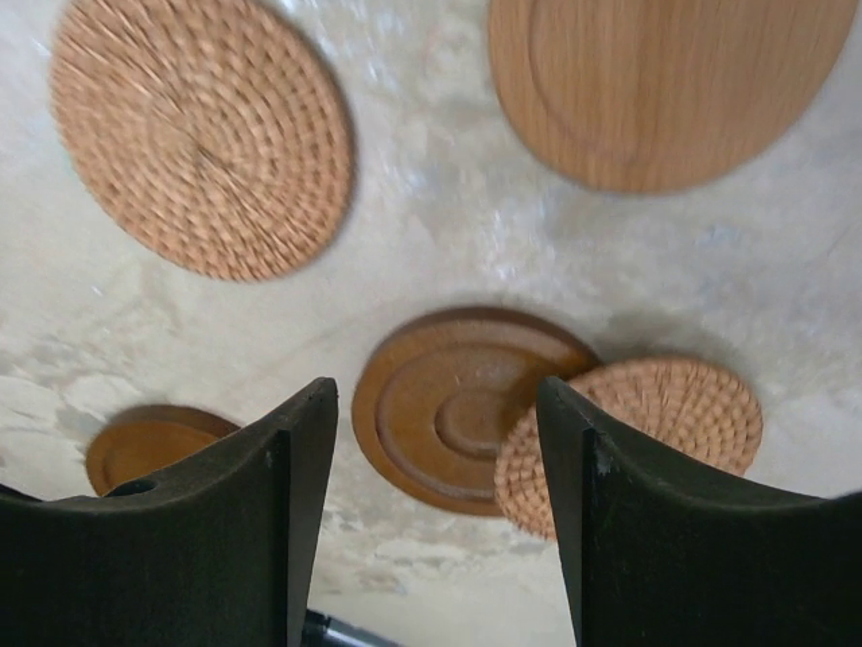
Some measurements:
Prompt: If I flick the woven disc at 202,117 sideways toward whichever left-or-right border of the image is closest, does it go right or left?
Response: Left.

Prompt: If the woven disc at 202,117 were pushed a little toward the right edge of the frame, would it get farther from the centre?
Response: No.

